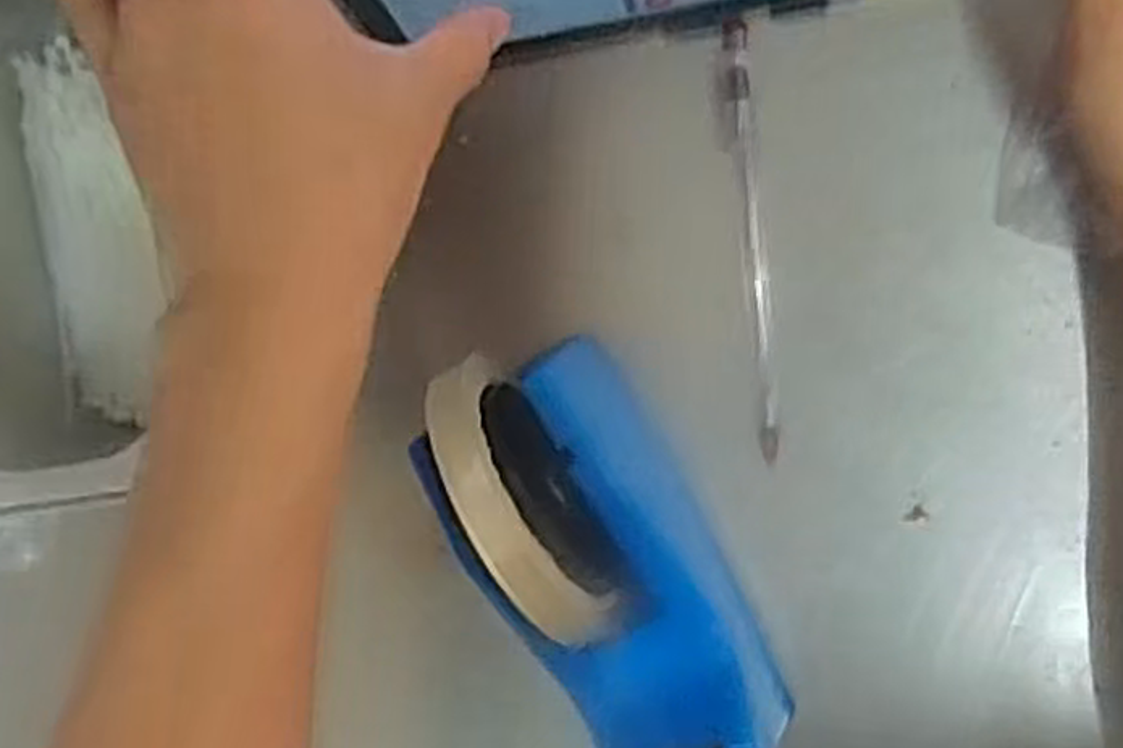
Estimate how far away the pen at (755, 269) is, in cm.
41.1
